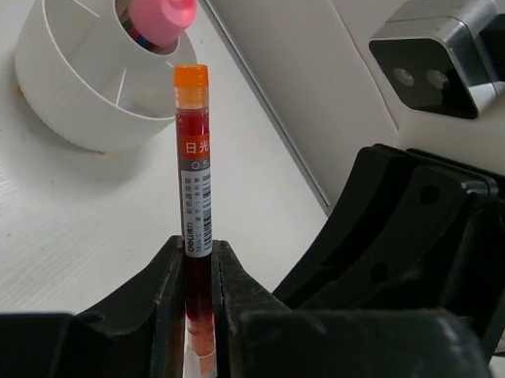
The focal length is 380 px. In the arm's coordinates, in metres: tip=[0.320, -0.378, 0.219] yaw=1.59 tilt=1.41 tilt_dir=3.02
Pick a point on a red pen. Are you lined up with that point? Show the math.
Red pen: pixel (189, 80)
Spot straight below the gripper: (29, 317)
Gap right in the picture ≈ -0.041 m, after correcting for the viewing angle (in raw pixels, the point is right of the landing spot)
Gap up in the picture ≈ 0.027 m
Picture right, in the arm's axes = (cos(yaw), sin(yaw)) = (cos(1.59), sin(1.59)) = (-0.019, 1.000)
Picture up, in the arm's axes = (-sin(yaw), cos(yaw)) = (-1.000, -0.019)
Move = gap right * picture right + gap up * picture up = -0.041 * (-0.019, 1.000) + 0.027 * (-1.000, -0.019) = (-0.026, -0.042) m
New position = tip + move = (0.320, -0.378) + (-0.026, -0.042) = (0.294, -0.420) m
Distance to move = sqrt((-0.026)^2 + (-0.042)^2) = 0.049 m
Lined up (within 0.02 m)? 0.049 >= 0.02, so no
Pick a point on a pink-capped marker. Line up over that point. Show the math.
Pink-capped marker: pixel (163, 10)
Spot straight below the gripper: (29, 317)
Gap right in the picture ≈ 0.004 m
Gap up in the picture ≈ 0.194 m
Picture right, in the arm's axes = (cos(yaw), sin(yaw)) = (cos(1.59), sin(1.59)) = (-0.019, 1.000)
Picture up, in the arm's axes = (-sin(yaw), cos(yaw)) = (-1.000, -0.019)
Move = gap right * picture right + gap up * picture up = 0.004 * (-0.019, 1.000) + 0.194 * (-1.000, -0.019) = (-0.194, 0.000) m
New position = tip + move = (0.320, -0.378) + (-0.194, 0.000) = (0.126, -0.378) m
Distance to move = sqrt((-0.194)^2 + 0.000^2) = 0.194 m
Lined up before the move (within 0.02 m)? 0.194 >= 0.02, so no
